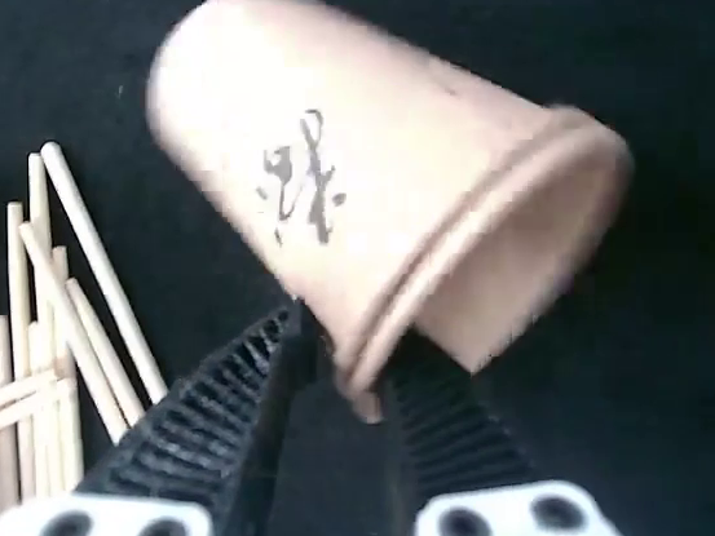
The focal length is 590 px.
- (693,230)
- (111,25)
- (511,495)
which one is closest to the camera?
(511,495)

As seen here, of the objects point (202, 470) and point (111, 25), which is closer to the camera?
point (202, 470)

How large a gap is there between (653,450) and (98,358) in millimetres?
171

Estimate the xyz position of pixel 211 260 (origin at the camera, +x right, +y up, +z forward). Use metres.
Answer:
(-0.047, 0.003, 0.190)

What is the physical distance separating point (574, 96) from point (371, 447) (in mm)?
118

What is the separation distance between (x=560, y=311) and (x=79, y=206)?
157 millimetres

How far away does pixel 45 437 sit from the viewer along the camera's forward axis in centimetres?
20.0

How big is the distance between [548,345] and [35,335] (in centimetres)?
16.6

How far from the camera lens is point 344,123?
0.120m

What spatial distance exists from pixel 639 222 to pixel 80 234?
0.567 feet

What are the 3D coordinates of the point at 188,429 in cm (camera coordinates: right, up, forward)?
(-2.7, -2.6, 9.7)

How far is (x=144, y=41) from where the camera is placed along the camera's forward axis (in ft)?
0.629

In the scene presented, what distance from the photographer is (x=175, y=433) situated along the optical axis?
3.76 inches

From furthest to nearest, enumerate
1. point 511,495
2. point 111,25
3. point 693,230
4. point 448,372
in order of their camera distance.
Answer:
point 111,25
point 693,230
point 448,372
point 511,495

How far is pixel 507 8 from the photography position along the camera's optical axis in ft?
0.541

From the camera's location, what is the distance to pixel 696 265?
0.157 meters

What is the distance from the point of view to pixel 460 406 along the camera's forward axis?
101 mm

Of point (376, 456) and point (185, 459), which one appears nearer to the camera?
point (185, 459)

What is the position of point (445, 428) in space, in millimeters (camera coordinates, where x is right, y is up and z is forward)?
(14, -26, 97)

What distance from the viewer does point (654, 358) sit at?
16.1 cm

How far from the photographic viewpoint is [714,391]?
0.517ft

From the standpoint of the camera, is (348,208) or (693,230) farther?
(693,230)

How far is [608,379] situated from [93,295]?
163 millimetres
